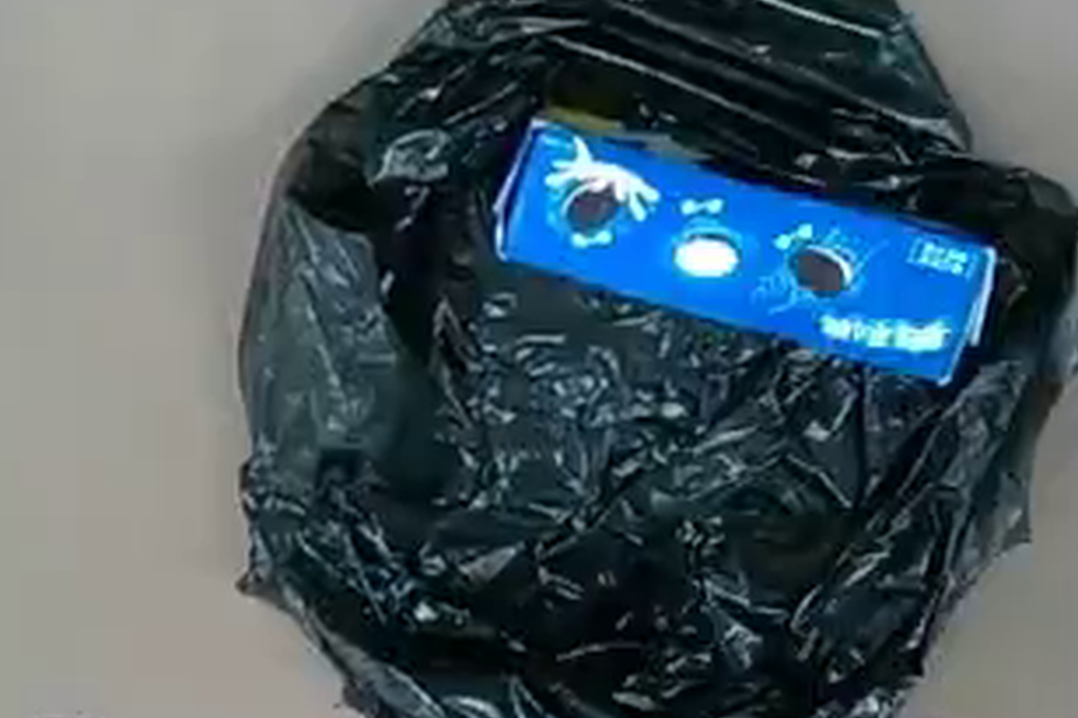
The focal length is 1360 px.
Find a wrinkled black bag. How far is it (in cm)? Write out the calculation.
Position in the image: (631, 562)
Opposite edges: (347, 682), (949, 101)
Apparent span = √((949 − 347)² + (682 − 101)²) = 837 px
True span ≈ 33.0 cm
Distance = focal length × true span ÷ apparent span = 1360 × 33.0 ÷ 837 = 53.6 cm
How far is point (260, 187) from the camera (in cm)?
55.1
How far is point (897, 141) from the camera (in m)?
0.50
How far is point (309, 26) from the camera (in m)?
0.53
